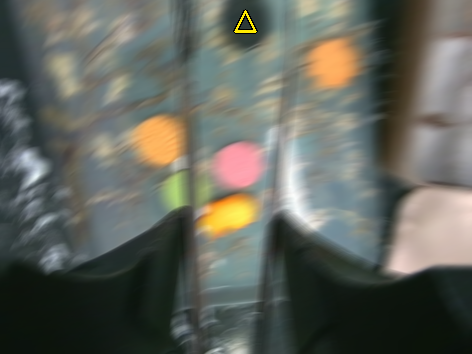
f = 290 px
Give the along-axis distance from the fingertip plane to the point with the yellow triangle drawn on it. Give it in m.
0.19 metres

